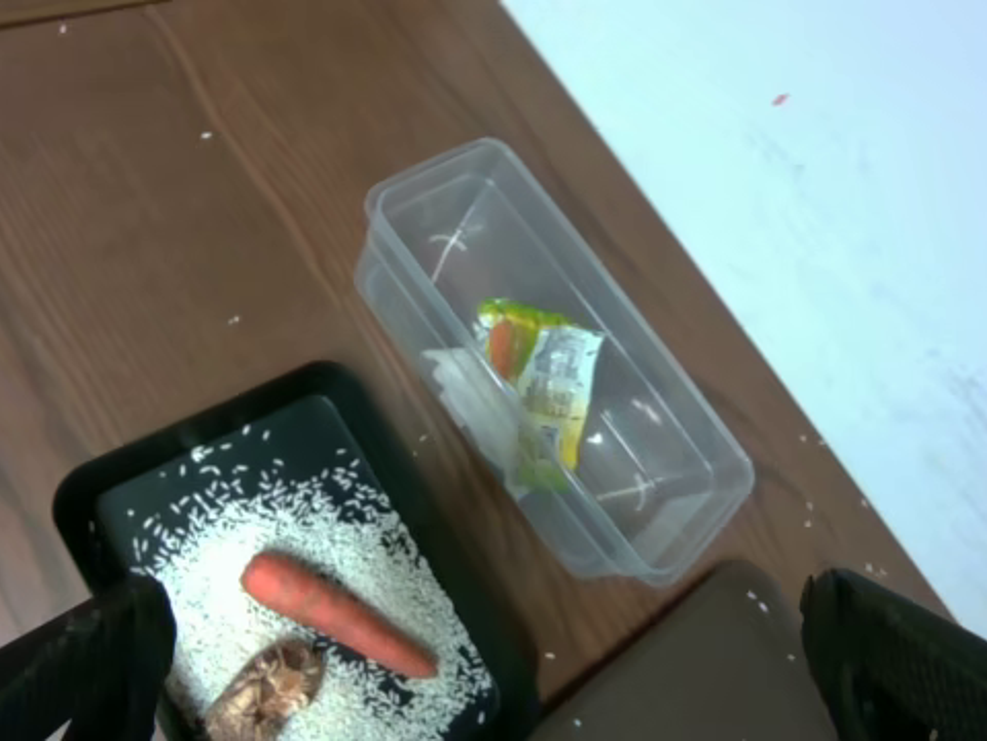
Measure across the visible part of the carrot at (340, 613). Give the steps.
True size ~ 13.0 cm
Edges: (246, 566), (432, 659)
Size in the image = sqrt((432 - 246)**2 + (659 - 566)**2) = 208 px
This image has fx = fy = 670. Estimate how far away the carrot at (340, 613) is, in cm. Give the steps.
Distance = focal length * true size / size in the image = 670 * 13.0 / 208 = 41.9 cm
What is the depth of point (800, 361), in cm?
64.4
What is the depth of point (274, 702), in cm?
38.1
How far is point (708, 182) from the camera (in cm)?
63.0
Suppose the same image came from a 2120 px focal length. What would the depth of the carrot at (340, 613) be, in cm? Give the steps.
Distance = focal length * true size / size in the image = 2120 * 13.0 / 208 = 132.5 cm
